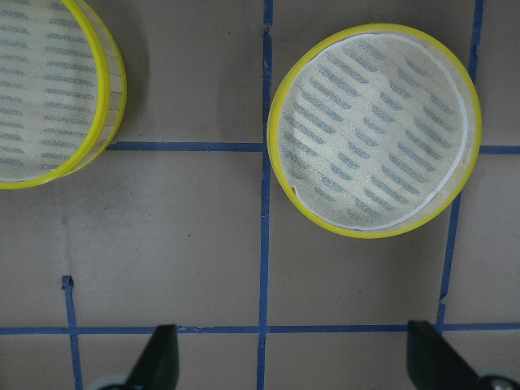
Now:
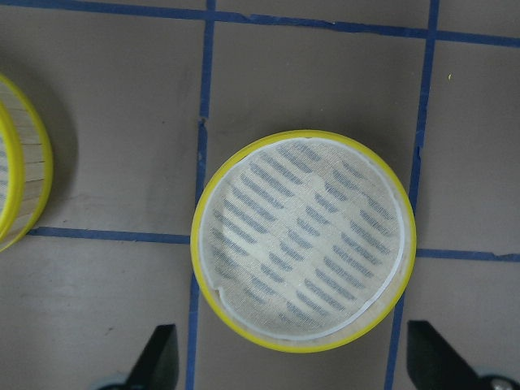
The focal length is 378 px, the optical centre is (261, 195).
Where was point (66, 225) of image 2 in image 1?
[142, 139]
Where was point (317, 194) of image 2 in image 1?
[382, 93]
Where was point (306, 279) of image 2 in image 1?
[373, 176]
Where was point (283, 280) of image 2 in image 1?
[351, 178]
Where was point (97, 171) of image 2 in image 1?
[169, 85]
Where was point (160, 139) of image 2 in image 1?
[227, 49]
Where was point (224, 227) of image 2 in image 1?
[295, 129]
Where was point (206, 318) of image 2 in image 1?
[277, 221]
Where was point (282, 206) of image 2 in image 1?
[349, 106]
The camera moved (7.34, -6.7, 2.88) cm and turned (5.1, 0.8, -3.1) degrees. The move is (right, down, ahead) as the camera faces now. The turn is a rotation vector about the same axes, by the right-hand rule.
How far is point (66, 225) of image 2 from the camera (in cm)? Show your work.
Same point in image 1: (142, 139)
Lens distortion: small
Without the rotation = (142, 139) rotated by (-5.1, -0.8, 3.1) degrees = (140, 166)
Shift in x = 140 - 66 = 74 px
Pixels from centre = 140 - 261 = -121 px
Depth = (focal length · move right - pixels from centre · move ahead) / shift = (378 · 7.34 - (-121) · 2.88) / 74 = (2774.52 - (-348.48)) / 74 = 3123 / 74 = 42.2 cm
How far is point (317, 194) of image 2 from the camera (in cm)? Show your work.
Same point in image 1: (382, 93)
Lens distortion: small
Without the rotation = (382, 93) rotated by (-5.1, -0.8, 3.1) degrees = (378, 135)
Shift in x = 378 - 317 = 61 px
Pixels from centre = 378 - 261 = 117 px
Depth = (focal length · move right - pixels from centre · move ahead) / shift = (378 · 7.34 - 117 · 2.88) / 61 = (2774.52 - 336.96) / 61 = 2437.56 / 61 = 40.0 cm
